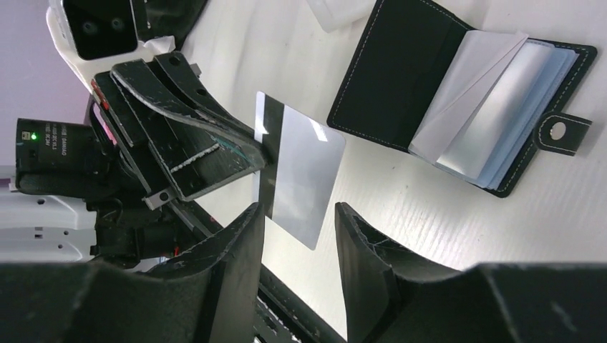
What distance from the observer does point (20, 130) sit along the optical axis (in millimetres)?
230

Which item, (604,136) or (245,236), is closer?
(245,236)

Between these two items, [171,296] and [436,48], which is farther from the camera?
[436,48]

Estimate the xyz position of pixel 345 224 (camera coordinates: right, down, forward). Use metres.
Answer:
(0.016, 0.019, 0.111)

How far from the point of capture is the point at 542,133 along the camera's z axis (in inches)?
6.51

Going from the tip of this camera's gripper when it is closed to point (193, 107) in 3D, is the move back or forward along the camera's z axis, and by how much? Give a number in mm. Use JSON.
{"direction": "forward", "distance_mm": 56}

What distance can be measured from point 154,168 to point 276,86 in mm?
216

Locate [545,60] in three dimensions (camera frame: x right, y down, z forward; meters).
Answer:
(0.146, -0.067, 0.183)

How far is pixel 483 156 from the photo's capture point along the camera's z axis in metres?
0.209

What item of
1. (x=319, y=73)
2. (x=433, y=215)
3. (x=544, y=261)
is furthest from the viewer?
(x=319, y=73)

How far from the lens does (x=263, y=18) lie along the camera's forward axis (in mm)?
418

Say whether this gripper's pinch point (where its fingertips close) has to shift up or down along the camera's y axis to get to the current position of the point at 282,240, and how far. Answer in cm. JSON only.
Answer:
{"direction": "down", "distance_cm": 6.4}

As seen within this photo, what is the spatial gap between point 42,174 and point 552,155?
365 millimetres

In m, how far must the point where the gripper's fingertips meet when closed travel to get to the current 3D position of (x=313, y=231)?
0.031

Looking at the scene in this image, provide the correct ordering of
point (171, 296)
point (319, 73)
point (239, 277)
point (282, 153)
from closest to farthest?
point (171, 296)
point (239, 277)
point (282, 153)
point (319, 73)

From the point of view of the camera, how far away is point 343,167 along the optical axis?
0.311m

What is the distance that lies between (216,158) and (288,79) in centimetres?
21.2

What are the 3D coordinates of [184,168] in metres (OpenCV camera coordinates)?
(-0.080, -0.003, 0.210)

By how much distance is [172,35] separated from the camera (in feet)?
1.873

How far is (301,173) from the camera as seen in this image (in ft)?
0.526

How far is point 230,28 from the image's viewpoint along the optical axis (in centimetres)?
47.7

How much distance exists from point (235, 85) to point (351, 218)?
391 millimetres

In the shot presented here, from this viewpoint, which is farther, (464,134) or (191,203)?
(191,203)

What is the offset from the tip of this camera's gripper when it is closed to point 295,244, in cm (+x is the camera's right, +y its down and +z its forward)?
(-0.6, 6.5, 20.4)

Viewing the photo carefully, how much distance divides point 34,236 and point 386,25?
45.3 centimetres

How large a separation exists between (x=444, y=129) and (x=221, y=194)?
0.345 meters

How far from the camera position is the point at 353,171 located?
30.2cm
